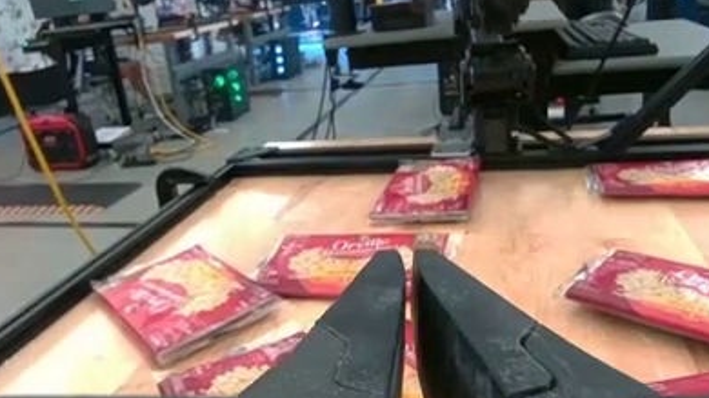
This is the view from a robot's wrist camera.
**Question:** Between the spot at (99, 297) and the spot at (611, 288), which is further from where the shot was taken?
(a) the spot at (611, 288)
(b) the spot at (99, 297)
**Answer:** (b) the spot at (99, 297)

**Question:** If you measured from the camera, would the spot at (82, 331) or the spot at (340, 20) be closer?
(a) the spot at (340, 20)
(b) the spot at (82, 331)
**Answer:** (b) the spot at (82, 331)

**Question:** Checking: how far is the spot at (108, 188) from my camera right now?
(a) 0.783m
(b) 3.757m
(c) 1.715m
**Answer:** (b) 3.757m

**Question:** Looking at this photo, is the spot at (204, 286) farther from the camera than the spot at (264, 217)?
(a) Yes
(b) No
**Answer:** (b) No

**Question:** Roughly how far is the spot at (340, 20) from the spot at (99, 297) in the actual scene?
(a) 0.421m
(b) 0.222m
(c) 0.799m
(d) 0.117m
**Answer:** (c) 0.799m

